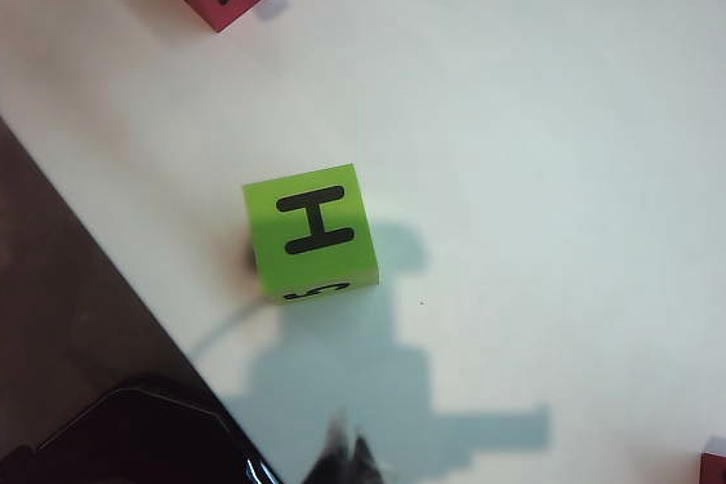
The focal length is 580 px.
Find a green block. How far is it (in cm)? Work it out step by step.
Location: (310, 223)
Opposite edges: (253, 246), (368, 223)
Size in the image = √((368 − 253)² + (246 − 223)²) = 117 px
Physical size ≈ 5.1 cm
Depth = focal length × physical size / size in the image = 580 × 5.1 / 117 = 25.3 cm
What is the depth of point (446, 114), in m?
0.328
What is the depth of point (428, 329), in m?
0.297
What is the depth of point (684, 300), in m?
0.307
